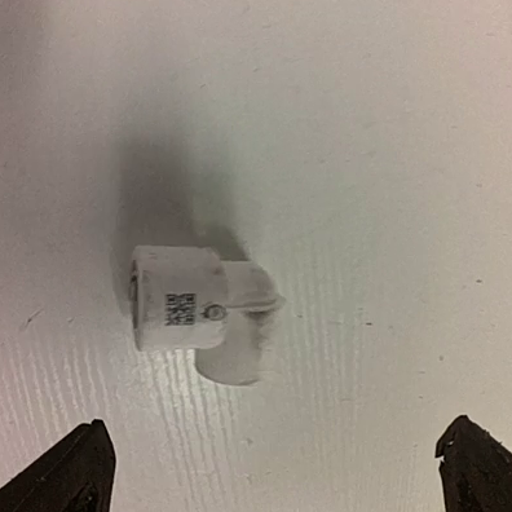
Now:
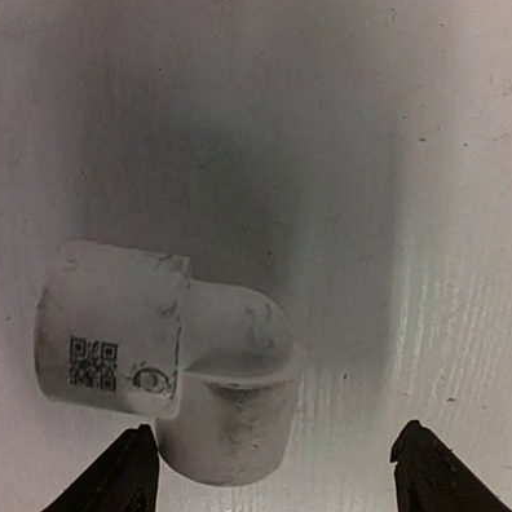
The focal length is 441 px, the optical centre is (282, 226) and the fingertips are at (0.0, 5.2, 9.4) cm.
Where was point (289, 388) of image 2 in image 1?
[282, 310]
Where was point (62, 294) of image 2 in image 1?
[155, 271]
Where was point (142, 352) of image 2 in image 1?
[209, 295]
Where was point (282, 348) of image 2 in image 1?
[275, 286]
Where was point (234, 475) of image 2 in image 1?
[259, 374]
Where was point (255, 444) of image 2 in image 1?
[269, 349]
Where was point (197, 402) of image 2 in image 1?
[235, 328]
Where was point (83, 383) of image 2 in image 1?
[173, 323]
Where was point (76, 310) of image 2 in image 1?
[166, 279]
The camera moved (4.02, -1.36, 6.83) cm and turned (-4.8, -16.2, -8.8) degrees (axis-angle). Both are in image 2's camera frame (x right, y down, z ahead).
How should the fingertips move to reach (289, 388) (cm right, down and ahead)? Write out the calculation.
Match in image 1: (282, 310)
Lens distortion: small
Without the rotation = (282, 310) rotated by (4.8, 16.2, 8.8) degrees = (398, 283)
Disparity in x = 398 - 289 = 109 px
Pixels from centre = 398 - 282 = 116 px
Depth = (focal length * move right - pixels from centre * move ahead) / disparity = (441 * 4.02 - 116 * 6.83) / 109 = (1772.82 - 792.28) / 109 = 980.54 / 109 = 9.0 cm
Right of the camera: about 0.1 cm
Down from the camera: about 3.5 cm
Offset = (right, down, depth) - fingertips = (0.1, 3.5, 9.0) - (0.0, 5.2, 9.4) = (0.1, -1.7, -0.4) cm
Between the fingers? maybe
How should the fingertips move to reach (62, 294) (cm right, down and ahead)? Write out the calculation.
Match in image 1: (155, 271)
Lens distortion: large, but it has little effect on this depth
Without the rotation = (155, 271) rotated by (4.8, 16.2, 8.8) degrees = (281, 223)
Disparity in x = 281 - 62 = 219 px
Pixels from centre = 281 - 282 = -1 px
Depth = (focal length * move right - pixels from centre * move ahead) / disparity = (441 * 4.02 - (-1) * 6.83) / 219 = (1772.82 - (-6.83)) / 219 = 1779.65 / 219 = 8.1 cm
Right of the camera: about -4.5 cm
Down from the camera: about 1.4 cm
Offset = (right, down, depth) - fingertips = (-4.5, 1.4, 8.1) - (0.0, 5.2, 9.4) = (-4.5, -3.8, -1.3) cm
Between the fingers? no
